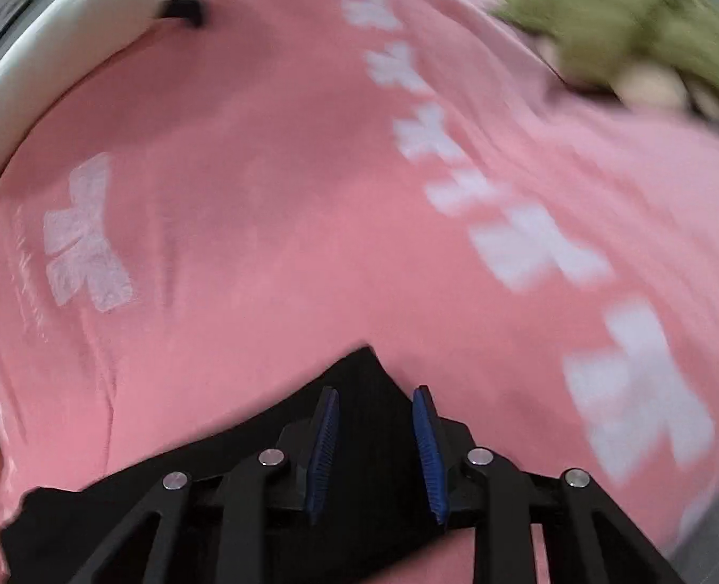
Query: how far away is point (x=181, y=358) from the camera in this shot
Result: It's roughly 33.5 centimetres from the lens.
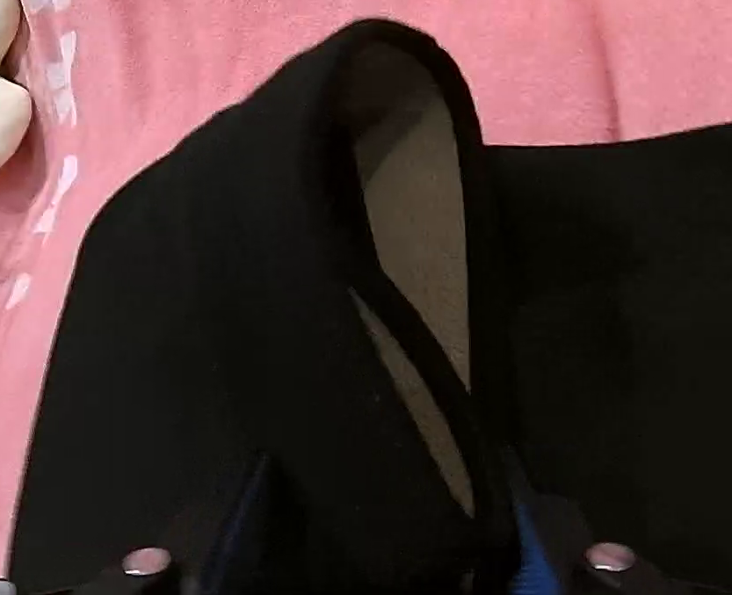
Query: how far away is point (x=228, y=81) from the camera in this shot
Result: It's roughly 36.8 centimetres from the lens.
